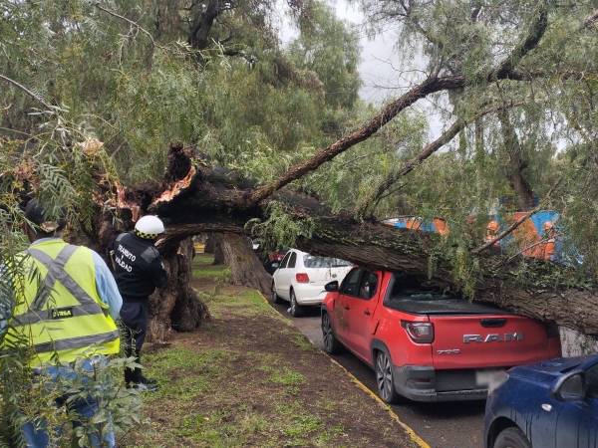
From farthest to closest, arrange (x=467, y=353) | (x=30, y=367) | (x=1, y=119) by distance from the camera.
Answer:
(x=467, y=353), (x=1, y=119), (x=30, y=367)

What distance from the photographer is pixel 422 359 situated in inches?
228

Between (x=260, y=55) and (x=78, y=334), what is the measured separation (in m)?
12.5

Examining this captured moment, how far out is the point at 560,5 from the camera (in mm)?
5298

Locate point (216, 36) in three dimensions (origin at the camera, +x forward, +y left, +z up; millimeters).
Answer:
(14140, 1882, 4313)

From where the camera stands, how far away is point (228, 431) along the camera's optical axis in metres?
5.15

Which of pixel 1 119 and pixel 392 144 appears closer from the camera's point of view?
pixel 1 119

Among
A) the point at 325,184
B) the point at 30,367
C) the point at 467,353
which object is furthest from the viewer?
the point at 325,184

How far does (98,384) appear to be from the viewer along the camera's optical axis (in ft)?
8.67

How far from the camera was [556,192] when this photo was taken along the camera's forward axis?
217 inches

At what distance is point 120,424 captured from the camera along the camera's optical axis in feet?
8.67

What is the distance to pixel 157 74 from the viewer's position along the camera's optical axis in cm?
513

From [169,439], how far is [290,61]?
13.7 metres

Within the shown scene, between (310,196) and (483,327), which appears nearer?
(483,327)

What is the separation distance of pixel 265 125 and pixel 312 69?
628 cm

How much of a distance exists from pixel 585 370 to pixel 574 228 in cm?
226

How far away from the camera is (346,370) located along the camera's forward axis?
766 centimetres

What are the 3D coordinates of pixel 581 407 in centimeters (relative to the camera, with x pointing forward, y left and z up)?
(324, -153, -100)

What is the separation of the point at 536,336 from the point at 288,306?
29.8ft

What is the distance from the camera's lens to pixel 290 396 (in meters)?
6.15

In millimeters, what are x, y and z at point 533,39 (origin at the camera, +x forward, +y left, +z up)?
(5390, -2103, 1657)

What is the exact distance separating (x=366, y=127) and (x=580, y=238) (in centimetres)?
240
